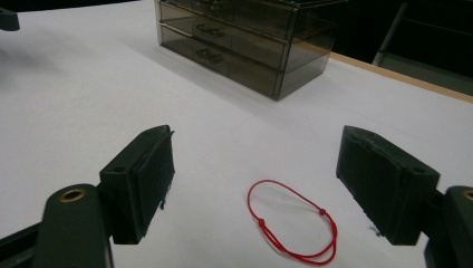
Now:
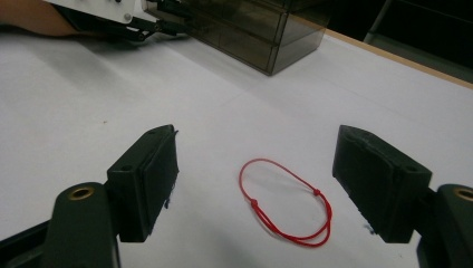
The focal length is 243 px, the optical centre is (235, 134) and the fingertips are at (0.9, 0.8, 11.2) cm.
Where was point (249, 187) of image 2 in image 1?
[257, 207]
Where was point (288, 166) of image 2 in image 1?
[294, 188]
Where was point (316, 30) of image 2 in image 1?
[320, 55]
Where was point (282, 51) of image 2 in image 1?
[288, 78]
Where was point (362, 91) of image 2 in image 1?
[367, 112]
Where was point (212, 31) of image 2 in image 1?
[221, 61]
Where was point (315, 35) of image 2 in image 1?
[319, 60]
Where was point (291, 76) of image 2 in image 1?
[298, 100]
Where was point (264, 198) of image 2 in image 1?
[271, 218]
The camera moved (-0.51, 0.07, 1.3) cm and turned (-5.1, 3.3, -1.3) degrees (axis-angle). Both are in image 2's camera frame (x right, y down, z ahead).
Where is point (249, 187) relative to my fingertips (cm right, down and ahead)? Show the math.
In image 1: (257, 207)
Lens distortion: small
Without the rotation = (257, 207) rotated by (5.1, -3.3, 1.3) degrees = (241, 184)
Parallax in x = 241 - 249 = -8 px, too small to triangulate
Estimated depth: about 16.1 cm
Right of the camera = (x - centre x) * depth / focal length = (249 - 235) * 16.1 / 243 = 0.9 cm
Down from the camera = (y - centre y) * depth / focal length = (187 - 134) * 16.1 / 243 = 3.5 cm
From the fingertips = (right, down, depth) - fingertips = (0.9, 3.5, 16.1) - (0.9, 0.8, 11.2) = (0.0, 2.7, 4.9) cm
If I closed now, would that point be between the fingertips? no
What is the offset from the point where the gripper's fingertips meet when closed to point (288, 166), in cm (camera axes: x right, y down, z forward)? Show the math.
In image 1: (294, 188)
Lens distortion: small
Without the rotation = (294, 188) rotated by (5.1, -3.3, 1.3) degrees = (278, 166)
Parallax in x = 278 - 288 = -10 px
Pixels from centre = 278 - 235 = 43 px
Depth = (focal length * move right - pixels from centre * move ahead) / parallax = (243 * (-0.51) - 43 * 1.3) / (-10) = (-123.93 - 55.9) / (-10) = -179.83 / (-10) = 18.0 cm
Right of the camera = (x - centre x) * depth / focal length = (288 - 235) * 18.0 / 243 = 3.9 cm
Down from the camera = (y - centre y) * depth / focal length = (166 - 134) * 18.0 / 243 = 2.4 cm
From the fingertips = (right, down, depth) - fingertips = (3.9, 2.4, 18.0) - (0.9, 0.8, 11.2) = (3.0, 1.6, 6.8) cm
If I closed now, would that point be between the fingertips? no
